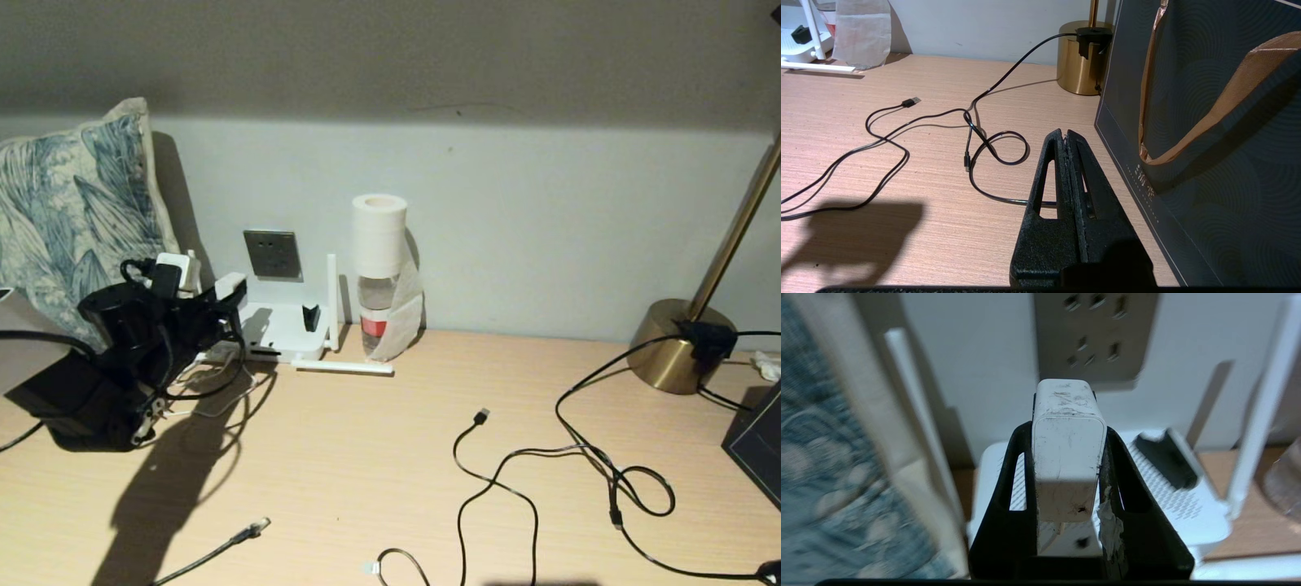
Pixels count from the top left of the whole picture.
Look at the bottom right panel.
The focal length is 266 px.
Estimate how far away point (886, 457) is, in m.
0.149
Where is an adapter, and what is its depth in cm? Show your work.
Location: (1069, 443)
Edges: (1031, 450), (1102, 452)
Apparent size = √((1102 − 1031)² + (452 − 450)²) = 71 px
True size ≈ 3.0 cm
Depth = focal length × true size ÷ apparent size = 266 × 3.0 ÷ 71 = 11.2 cm
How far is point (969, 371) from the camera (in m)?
0.227
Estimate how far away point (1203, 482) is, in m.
0.232
